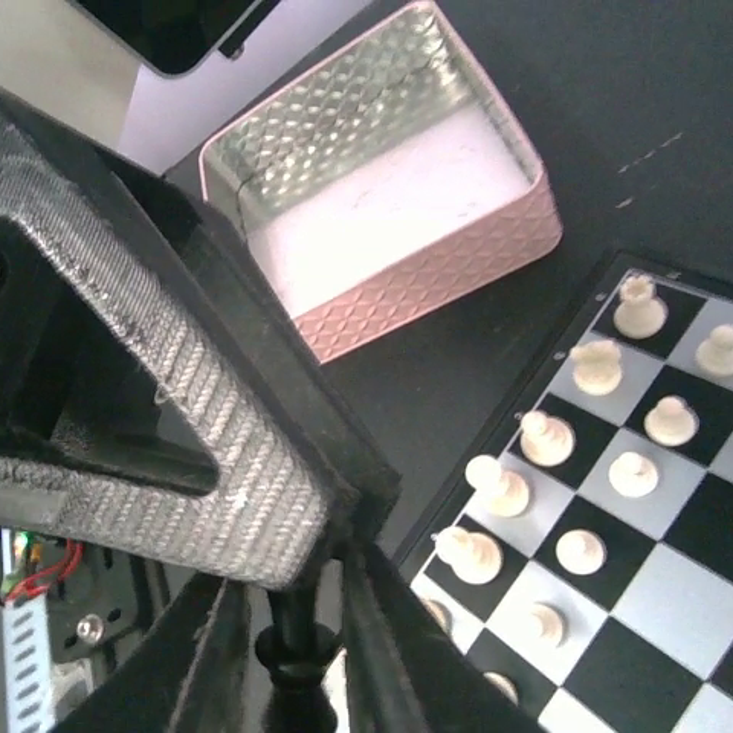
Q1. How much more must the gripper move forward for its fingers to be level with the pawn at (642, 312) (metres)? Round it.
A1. 0.15 metres

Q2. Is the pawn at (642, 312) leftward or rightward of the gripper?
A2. right

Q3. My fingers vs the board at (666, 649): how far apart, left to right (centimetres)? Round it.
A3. right 13 centimetres

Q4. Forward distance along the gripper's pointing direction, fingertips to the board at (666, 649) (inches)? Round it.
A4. 3 inches

